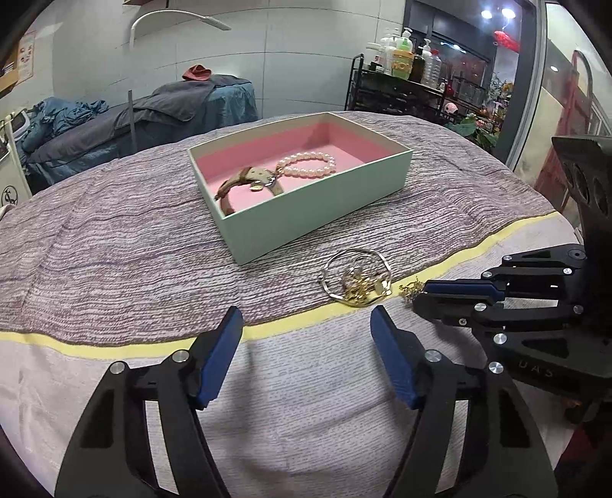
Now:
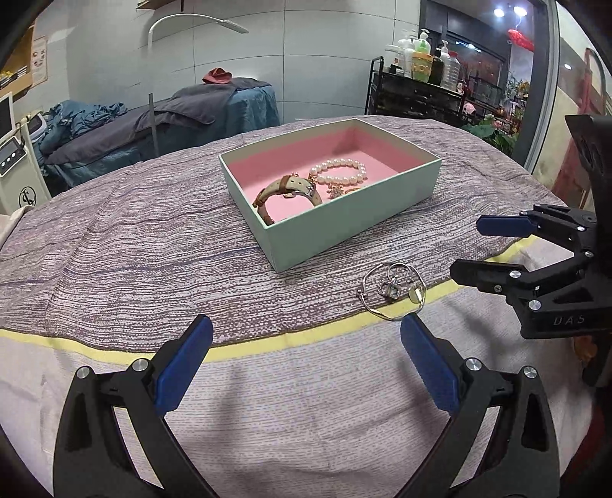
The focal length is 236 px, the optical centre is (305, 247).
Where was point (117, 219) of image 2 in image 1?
[90, 215]
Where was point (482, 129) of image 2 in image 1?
[464, 127]
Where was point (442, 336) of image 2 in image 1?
[409, 329]
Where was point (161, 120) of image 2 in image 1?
[140, 117]
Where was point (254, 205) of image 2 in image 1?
[217, 197]
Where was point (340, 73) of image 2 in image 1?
[320, 71]
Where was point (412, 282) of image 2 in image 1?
[379, 275]
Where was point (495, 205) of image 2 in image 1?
[470, 198]
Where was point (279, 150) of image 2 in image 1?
[248, 144]
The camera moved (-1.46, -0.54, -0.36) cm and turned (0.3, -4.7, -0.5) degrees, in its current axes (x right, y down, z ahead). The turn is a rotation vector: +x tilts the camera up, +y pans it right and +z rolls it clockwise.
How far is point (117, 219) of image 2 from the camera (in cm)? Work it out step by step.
Same point in image 1: (90, 215)
Lens distortion: too large to triangulate
Estimated depth: about 23.3 cm
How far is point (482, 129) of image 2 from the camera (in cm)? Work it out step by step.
Same point in image 1: (464, 127)
Lens distortion: too large to triangulate
Estimated depth: about 153.7 cm
